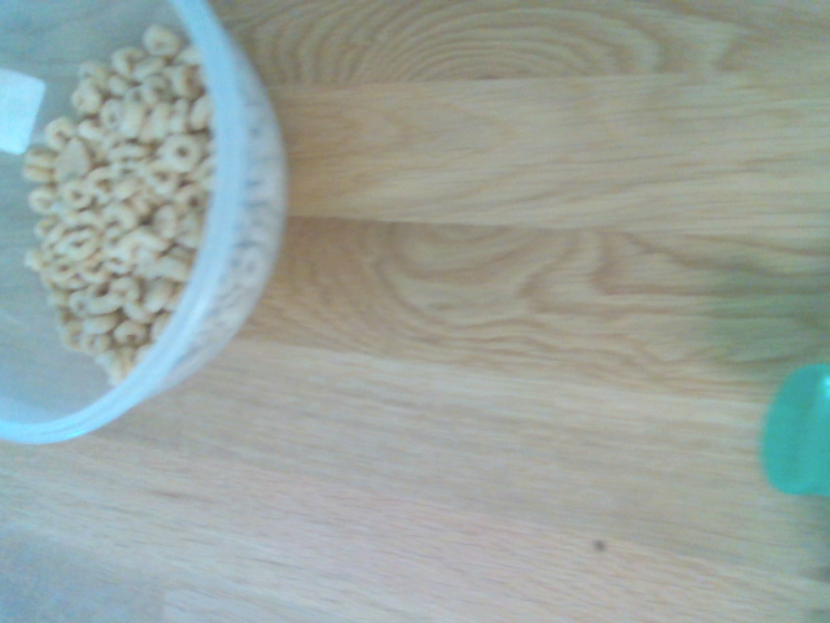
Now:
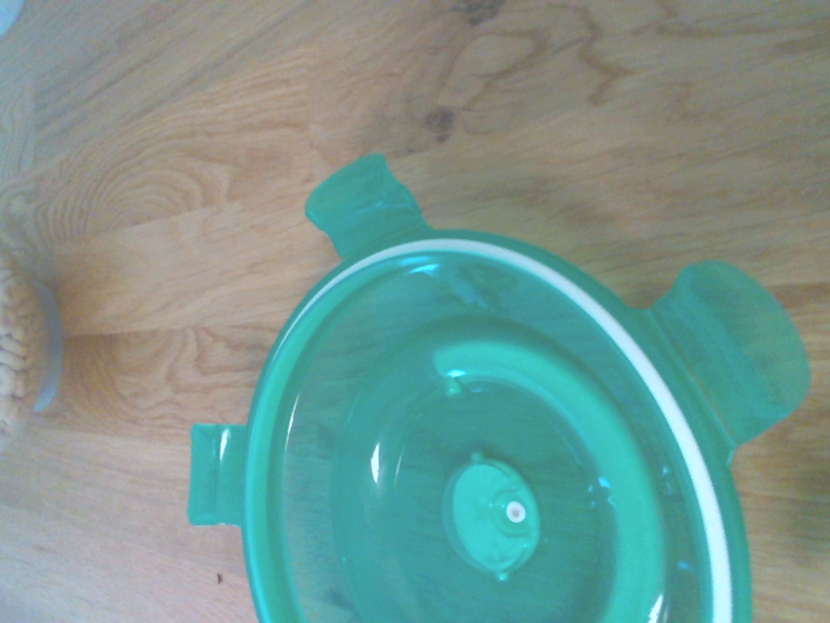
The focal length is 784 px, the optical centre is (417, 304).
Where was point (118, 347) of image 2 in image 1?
[412, 241]
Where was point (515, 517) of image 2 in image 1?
out of view
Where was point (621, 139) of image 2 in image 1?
out of view
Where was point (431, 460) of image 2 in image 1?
out of view
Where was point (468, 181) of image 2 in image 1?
out of view
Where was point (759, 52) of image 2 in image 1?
out of view
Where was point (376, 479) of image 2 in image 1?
out of view
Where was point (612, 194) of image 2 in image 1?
out of view
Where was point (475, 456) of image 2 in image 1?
out of view
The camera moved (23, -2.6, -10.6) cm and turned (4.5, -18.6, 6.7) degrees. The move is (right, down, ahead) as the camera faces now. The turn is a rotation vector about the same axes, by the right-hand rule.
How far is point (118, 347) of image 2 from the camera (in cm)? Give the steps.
Match in image 1: (412, 241)
Lens distortion: small
With the camera's turn undone = (412, 241) rotated by (-4.5, 18.6, -6.7) degrees = (670, 287)
Disparity in x = 670 - 118 = 552 px
Pixels from centre = 670 - 417 = 253 px
Depth = (focal length * move right - pixels from centre * move ahead) / disparity = (784 * 23 - 253 * (-10.6)) / 552 = (18032 - (-2681.8)) / 552 = 20713.8 / 552 = 37.5 cm
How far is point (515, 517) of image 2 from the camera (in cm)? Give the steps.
Match in image 1: out of view, so can't triangulate
Depth: about 21.1 cm
